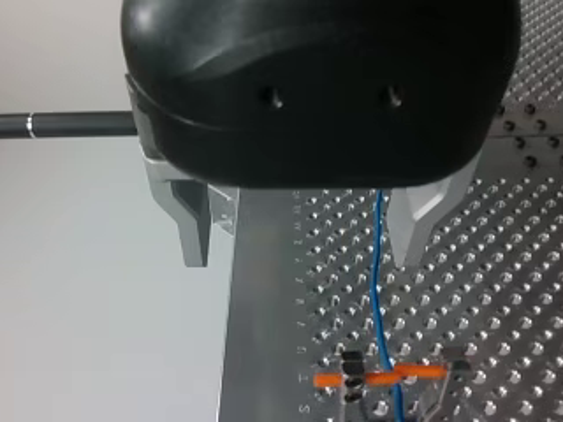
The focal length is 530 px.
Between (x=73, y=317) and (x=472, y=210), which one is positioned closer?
(x=472, y=210)

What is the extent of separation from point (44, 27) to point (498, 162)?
5.129 ft

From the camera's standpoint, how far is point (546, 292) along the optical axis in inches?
14.45

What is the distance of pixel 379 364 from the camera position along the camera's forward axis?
326 millimetres

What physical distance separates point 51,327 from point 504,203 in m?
0.920

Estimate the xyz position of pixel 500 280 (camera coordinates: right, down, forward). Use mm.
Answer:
(152, 48, 376)

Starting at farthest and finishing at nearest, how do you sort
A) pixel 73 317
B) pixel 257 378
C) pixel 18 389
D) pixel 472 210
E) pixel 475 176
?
pixel 73 317, pixel 18 389, pixel 475 176, pixel 472 210, pixel 257 378

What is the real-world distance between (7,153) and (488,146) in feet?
4.898

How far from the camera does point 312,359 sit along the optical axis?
0.331m

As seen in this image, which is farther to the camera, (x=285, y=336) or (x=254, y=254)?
(x=254, y=254)

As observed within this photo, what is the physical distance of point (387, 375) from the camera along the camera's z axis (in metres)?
0.139

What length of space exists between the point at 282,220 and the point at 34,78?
5.288 feet

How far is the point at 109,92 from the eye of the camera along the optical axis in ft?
5.828

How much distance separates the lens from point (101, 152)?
5.080 ft

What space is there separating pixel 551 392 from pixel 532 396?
11 millimetres

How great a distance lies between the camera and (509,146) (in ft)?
1.645

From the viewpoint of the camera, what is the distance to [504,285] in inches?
14.70

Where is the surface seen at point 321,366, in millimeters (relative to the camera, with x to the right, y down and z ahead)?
(24, 96, 327)

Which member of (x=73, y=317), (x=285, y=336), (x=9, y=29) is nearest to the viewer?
(x=285, y=336)

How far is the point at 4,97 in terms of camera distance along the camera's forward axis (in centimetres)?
180.0

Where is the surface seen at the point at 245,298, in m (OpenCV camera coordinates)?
(-0.025, 0.061, 0.370)

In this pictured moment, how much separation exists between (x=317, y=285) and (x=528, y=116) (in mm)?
307

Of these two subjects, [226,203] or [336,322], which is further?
[226,203]
